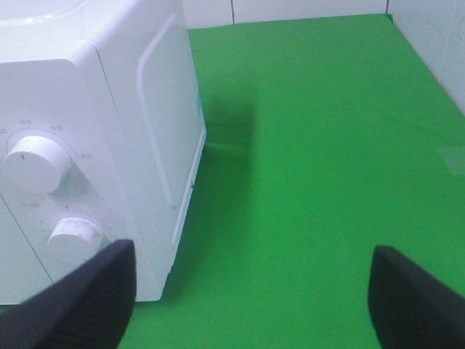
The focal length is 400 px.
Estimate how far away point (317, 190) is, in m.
0.50
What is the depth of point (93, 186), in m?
0.29
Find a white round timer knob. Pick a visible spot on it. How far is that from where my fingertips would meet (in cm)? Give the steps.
Where the fingertips would meet: pixel (257, 269), depth ≈ 12.0 cm
White round timer knob: pixel (36, 164), depth ≈ 26.1 cm
Ahead = object depth − fingertip depth = 26.1 − 12.0 = 14.1 cm
Right of the fingertips ≈ -14.2 cm
Down from the fingertips ≈ -3.2 cm
Distance = √(ahead² + right² + down²) = √(14.1² + (-14.2)² + (-3.2)²) = 20.3 cm
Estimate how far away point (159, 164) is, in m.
0.37
